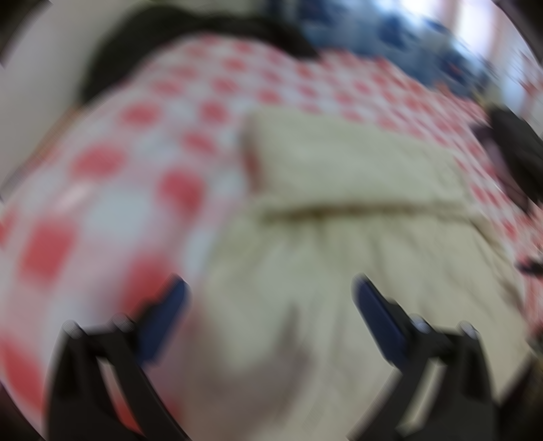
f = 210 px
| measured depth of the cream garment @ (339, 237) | 19.2 cm |
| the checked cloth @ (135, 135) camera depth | 18.9 cm |
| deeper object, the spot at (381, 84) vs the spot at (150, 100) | the spot at (381, 84) |
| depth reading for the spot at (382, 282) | 16.6 cm |
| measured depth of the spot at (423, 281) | 16.5 cm |
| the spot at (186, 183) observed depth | 20.4 cm |
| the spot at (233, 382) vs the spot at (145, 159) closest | the spot at (233, 382) |
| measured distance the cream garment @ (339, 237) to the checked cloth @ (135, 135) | 24.8 cm |
